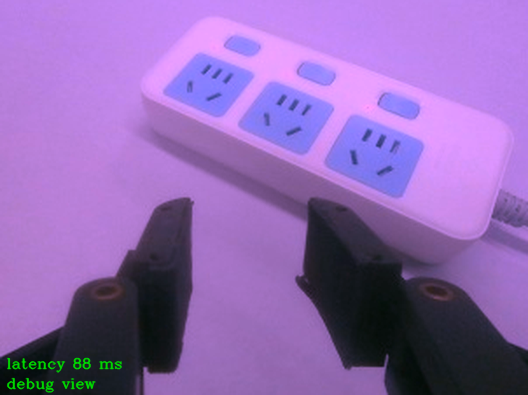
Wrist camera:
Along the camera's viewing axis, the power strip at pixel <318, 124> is 17.2 cm out.
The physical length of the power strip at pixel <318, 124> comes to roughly 16.4 cm.
